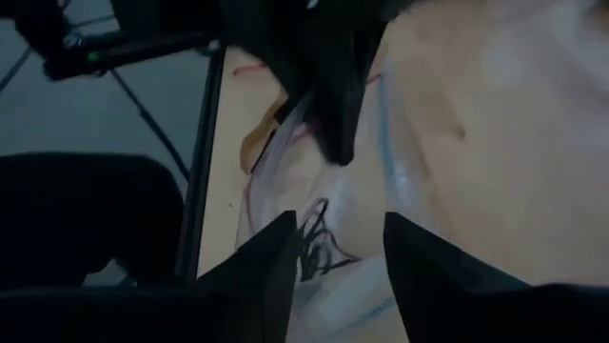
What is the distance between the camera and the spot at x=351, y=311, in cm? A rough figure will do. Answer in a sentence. The z-distance from the camera to the spot at x=351, y=311 is 21 cm.
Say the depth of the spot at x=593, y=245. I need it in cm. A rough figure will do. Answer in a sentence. The distance between the lens and the spot at x=593, y=245 is 21 cm.
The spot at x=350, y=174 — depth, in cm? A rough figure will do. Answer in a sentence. In camera coordinates, the spot at x=350, y=174 has a depth of 28 cm.
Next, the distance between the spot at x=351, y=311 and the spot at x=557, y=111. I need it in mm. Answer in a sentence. In the real scene, the spot at x=351, y=311 and the spot at x=557, y=111 are separated by 252 mm, point to point.
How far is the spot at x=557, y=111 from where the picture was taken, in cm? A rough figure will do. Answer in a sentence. From the viewpoint of this photo, the spot at x=557, y=111 is 27 cm away.
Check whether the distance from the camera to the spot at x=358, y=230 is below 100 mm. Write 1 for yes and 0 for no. 0
